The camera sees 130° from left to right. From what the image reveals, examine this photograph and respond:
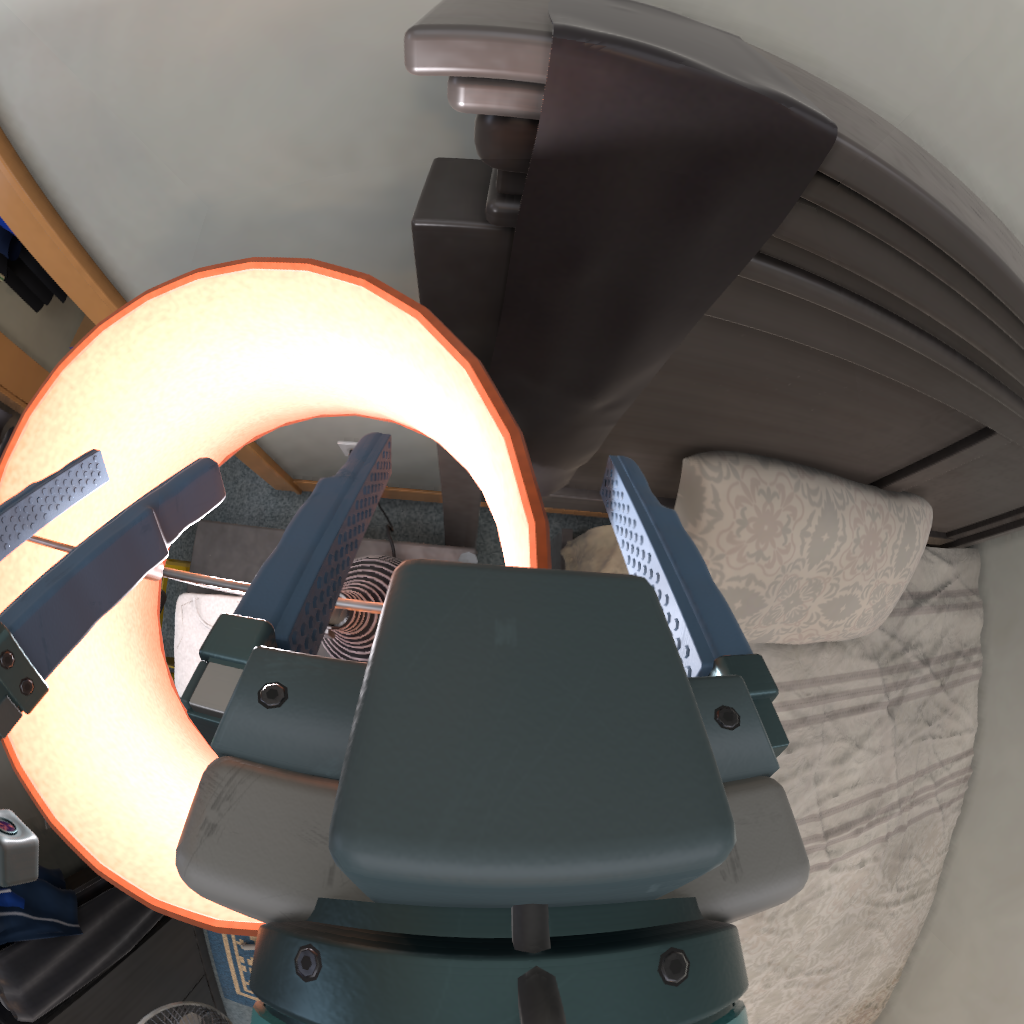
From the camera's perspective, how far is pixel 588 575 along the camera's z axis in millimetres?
51

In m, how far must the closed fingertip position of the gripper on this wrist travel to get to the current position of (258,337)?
0.207

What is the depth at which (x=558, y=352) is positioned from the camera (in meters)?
0.321

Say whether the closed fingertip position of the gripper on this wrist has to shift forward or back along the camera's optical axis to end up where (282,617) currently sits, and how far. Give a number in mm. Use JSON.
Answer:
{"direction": "back", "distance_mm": 88}

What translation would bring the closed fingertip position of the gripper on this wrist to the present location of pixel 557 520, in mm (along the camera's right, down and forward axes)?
(157, 47, 1333)

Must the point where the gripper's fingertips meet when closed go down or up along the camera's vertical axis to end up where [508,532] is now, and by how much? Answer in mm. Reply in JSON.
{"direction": "down", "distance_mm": 28}

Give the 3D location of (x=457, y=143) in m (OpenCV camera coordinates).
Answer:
(-0.051, -0.348, 0.323)

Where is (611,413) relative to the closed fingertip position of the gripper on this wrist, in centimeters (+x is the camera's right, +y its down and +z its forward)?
(10.0, -7.6, 25.0)

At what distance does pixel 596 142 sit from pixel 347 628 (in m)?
0.471

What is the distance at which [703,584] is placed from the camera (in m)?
0.104

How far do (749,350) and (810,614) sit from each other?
58.6cm

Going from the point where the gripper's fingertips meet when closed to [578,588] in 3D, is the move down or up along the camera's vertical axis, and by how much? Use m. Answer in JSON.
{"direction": "down", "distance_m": 0.027}

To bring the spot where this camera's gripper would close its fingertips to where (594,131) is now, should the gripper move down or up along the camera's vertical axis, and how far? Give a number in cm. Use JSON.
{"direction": "up", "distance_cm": 15.1}

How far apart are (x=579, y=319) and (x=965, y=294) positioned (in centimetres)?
30.7

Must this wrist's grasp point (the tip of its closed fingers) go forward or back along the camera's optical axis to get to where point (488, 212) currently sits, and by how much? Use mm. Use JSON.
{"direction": "forward", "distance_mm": 80}

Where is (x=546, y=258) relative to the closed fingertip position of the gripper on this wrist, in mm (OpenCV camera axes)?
(25, -130, 66)

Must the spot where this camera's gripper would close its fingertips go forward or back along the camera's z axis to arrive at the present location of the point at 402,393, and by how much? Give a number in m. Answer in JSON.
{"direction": "forward", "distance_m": 0.119}

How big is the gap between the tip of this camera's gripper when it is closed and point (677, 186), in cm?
16.7

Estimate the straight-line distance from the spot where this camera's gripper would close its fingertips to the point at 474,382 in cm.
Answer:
4.1

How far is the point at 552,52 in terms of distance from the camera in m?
0.110
